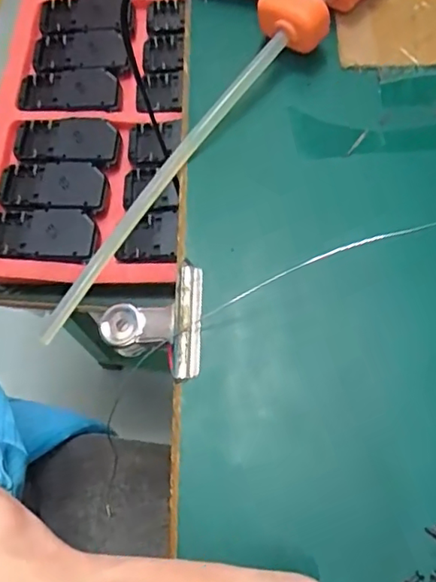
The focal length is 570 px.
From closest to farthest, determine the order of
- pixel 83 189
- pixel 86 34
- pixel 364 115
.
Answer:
pixel 364 115 < pixel 83 189 < pixel 86 34

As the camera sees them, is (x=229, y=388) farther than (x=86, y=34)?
No

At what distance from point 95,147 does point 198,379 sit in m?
0.443

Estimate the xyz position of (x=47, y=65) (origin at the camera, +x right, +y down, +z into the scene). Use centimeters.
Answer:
(-20.3, -26.9, 69.6)

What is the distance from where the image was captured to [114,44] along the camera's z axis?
672 millimetres

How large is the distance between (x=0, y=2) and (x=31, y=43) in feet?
2.962

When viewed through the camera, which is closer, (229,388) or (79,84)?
(229,388)

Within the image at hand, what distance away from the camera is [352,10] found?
305 mm

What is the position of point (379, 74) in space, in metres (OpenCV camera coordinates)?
(0.084, -0.112, 0.290)

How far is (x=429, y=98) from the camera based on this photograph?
0.285m

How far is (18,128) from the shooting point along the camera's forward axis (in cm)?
66.4

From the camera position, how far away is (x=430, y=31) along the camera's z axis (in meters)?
0.296

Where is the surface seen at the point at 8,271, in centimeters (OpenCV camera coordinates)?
(-21.0, -1.9, 59.0)

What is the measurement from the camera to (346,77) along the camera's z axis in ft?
0.960

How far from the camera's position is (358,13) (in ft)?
1.002

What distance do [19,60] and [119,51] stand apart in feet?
0.439

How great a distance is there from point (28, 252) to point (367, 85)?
15.98 inches

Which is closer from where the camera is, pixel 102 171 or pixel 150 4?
pixel 102 171

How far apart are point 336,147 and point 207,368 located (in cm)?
12.6

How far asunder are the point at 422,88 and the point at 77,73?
0.494 meters

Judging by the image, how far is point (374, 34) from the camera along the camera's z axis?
0.298 metres

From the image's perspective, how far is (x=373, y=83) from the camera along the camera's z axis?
0.948 ft

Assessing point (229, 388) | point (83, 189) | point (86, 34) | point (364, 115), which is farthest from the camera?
point (86, 34)
